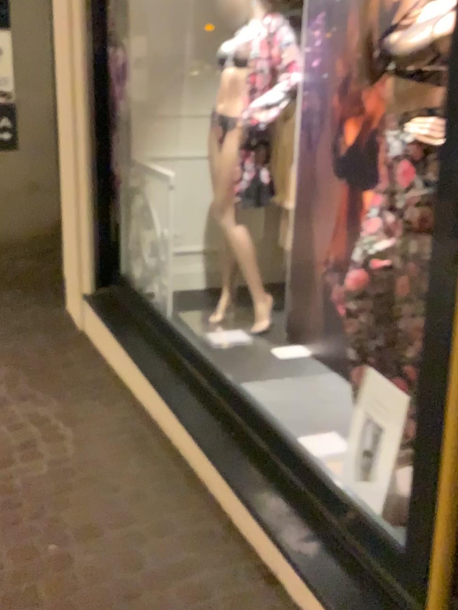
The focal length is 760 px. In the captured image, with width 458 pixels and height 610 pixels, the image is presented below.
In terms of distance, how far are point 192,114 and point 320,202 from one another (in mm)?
1214

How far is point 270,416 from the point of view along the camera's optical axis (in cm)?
284

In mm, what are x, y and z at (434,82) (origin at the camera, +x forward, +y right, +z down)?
(2072, 554, -602)

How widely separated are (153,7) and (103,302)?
65.2 inches

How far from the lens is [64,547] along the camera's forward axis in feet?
7.79

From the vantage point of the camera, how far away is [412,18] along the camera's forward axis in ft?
7.18

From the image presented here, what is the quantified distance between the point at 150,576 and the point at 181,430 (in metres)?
0.84

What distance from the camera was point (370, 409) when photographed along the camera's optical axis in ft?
7.91

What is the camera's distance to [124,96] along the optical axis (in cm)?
412

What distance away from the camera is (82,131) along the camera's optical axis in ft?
14.3

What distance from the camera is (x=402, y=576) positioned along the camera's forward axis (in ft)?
6.32

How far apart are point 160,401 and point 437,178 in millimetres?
1682

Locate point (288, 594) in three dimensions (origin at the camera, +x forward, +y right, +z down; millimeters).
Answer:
(2124, 159, 782)

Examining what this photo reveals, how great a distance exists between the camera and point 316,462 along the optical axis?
2374 mm

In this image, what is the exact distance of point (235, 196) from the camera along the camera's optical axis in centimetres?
379

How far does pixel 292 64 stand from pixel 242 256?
0.99 metres

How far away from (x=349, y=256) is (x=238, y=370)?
1.15 meters

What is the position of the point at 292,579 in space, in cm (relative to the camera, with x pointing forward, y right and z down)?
(214, 17, 75)
